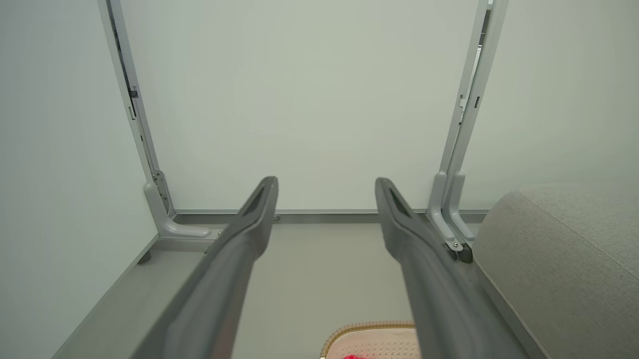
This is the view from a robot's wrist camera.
<question>Which is further into the scene, the spot at pixel (581, 141) or the spot at pixel (377, 63)?</question>
<answer>The spot at pixel (581, 141) is deeper.</answer>
<question>how far the spot at pixel (581, 141) from the spot at pixel (304, 203)
Measure in cm.</question>
<answer>roughly 99.9 cm</answer>
<question>How far back from the lens is the spot at pixel (456, 52)? Measure in cm.</question>
<answer>Somewhere near 68.6 cm.</answer>
<question>Check which of the spot at pixel (587, 210) and the spot at pixel (578, 282) is farther from the camera.</question>
<answer>The spot at pixel (587, 210) is further.</answer>
<question>If you measured straight from the spot at pixel (456, 52) to the spot at pixel (265, 326) with a ruler, what would you get? Measure in cm.</question>
<answer>About 89.5 cm, straight-line.</answer>
